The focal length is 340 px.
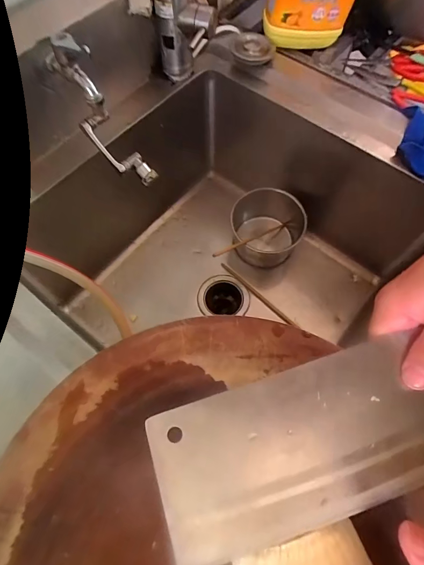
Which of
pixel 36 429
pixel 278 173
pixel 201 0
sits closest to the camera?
pixel 36 429

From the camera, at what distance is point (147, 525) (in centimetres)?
28.5

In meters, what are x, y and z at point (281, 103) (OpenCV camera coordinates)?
(0.123, -0.318, 0.607)

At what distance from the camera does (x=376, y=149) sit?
1.855 feet

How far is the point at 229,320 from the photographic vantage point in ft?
1.165

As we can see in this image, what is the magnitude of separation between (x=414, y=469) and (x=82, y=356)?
34.5 centimetres

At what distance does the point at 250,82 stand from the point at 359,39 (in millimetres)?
273

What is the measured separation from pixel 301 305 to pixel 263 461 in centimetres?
53.7

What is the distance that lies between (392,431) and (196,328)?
7.54 inches

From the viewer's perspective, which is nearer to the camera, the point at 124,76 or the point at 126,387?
the point at 126,387

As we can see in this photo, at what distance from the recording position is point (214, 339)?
348 mm

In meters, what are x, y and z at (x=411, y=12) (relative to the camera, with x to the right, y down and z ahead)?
(0.413, -0.560, 0.709)

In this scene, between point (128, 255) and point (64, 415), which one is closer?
point (64, 415)

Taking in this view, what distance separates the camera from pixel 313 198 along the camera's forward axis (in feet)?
2.436

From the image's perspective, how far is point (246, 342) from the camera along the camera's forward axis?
34.7cm

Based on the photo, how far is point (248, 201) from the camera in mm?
794

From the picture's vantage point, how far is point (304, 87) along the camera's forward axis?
617 mm

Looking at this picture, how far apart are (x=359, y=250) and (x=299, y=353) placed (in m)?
0.500

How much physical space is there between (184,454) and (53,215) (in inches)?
20.29

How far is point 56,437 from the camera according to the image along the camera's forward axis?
0.312 m

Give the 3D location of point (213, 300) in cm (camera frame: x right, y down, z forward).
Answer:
(0.4, 4.4, 81.4)

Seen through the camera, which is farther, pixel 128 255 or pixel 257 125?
pixel 128 255

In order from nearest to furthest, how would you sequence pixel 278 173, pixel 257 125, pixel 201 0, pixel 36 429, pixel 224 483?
pixel 224 483, pixel 36 429, pixel 201 0, pixel 257 125, pixel 278 173
